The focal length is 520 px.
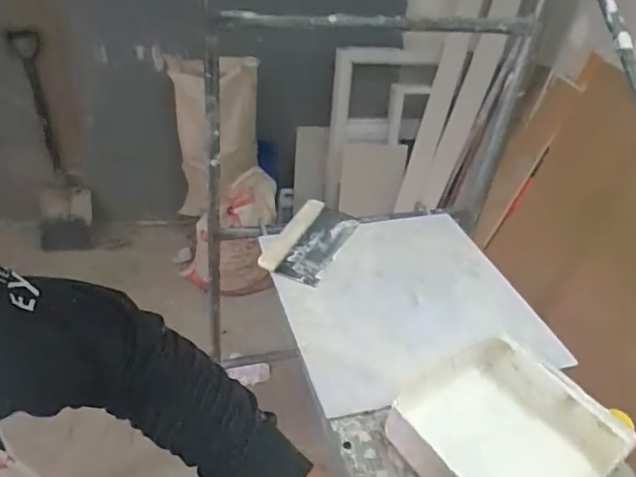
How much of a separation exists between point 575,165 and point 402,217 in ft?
2.415

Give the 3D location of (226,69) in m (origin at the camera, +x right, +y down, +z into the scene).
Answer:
(-0.353, -0.654, 1.998)

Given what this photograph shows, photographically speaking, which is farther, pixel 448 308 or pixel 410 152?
pixel 410 152

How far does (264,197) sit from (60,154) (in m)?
0.972

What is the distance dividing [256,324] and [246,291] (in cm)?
19.0

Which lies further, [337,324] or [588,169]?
[588,169]

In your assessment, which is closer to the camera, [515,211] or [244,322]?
[515,211]

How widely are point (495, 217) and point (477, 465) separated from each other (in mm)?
1279

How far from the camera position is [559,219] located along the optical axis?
163.7cm

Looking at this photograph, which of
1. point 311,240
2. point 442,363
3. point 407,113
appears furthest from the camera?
point 407,113

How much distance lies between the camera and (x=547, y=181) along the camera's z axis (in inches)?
66.97

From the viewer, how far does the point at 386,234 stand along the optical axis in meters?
1.087

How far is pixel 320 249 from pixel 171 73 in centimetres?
145.2

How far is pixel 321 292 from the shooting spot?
0.947 meters

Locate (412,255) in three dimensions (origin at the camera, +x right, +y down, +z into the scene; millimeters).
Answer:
(188, 35, 1031)

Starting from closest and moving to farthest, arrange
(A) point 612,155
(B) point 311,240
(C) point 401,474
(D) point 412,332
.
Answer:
(C) point 401,474, (D) point 412,332, (B) point 311,240, (A) point 612,155

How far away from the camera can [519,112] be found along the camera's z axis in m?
1.924

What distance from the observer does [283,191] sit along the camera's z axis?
268.6 cm

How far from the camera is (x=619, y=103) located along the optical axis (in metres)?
1.412

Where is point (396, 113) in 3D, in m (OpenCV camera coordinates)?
(0.354, -0.565, 2.353)

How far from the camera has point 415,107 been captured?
229.1 cm

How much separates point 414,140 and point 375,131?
185 mm

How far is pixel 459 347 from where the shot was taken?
79.3cm
